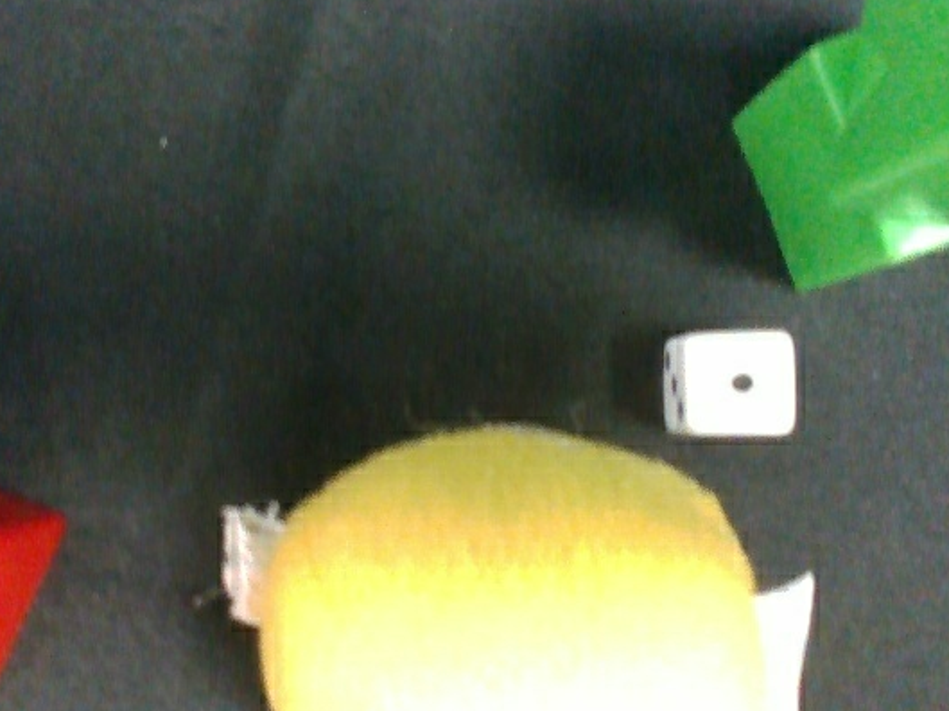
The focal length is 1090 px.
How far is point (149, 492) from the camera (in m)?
0.185
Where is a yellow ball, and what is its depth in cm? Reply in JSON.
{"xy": [519, 629], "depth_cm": 12.4}
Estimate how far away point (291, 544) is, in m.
0.142
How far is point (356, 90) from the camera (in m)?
0.184
